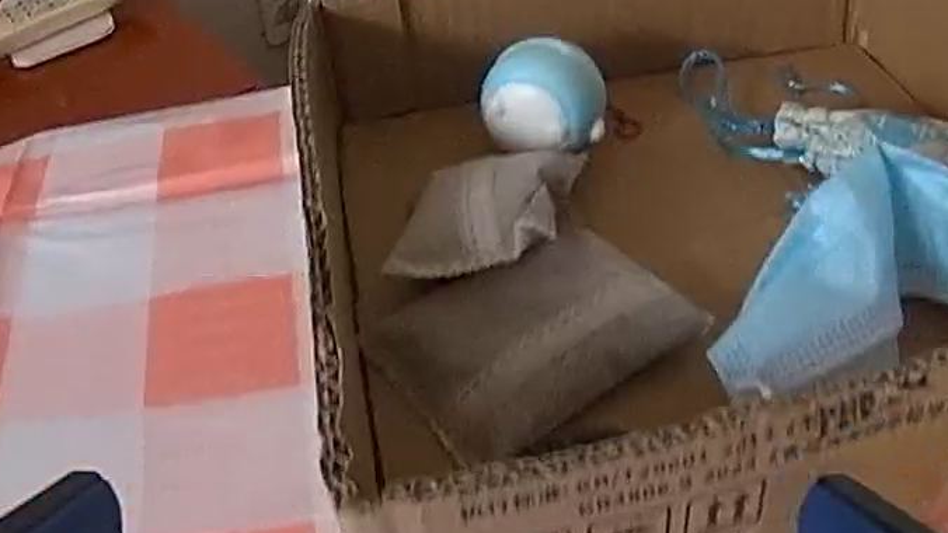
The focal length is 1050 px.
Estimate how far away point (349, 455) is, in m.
0.225
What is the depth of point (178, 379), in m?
0.345
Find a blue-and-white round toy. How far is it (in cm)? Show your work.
Pixel: (544, 87)
Opposite edges: (481, 93), (606, 93)
Size in pixels = 606 − 481 = 125 px
Actual size ≈ 4.6 cm
Depth = focal length × actual size ÷ size in pixels = 1050 × 4.6 ÷ 125 = 38.6 cm
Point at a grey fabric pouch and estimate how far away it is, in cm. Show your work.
Pixel: (506, 354)
Opposite edges: (417, 409), (638, 265)
Size in pixels = √((638 − 417)² + (409 − 265)²) = 264 px
Actual size ≈ 8.1 cm
Depth = focal length × actual size ÷ size in pixels = 1050 × 8.1 ÷ 264 = 32.2 cm
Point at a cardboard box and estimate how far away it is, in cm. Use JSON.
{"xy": [669, 493], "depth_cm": 22.6}
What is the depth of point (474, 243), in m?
0.317
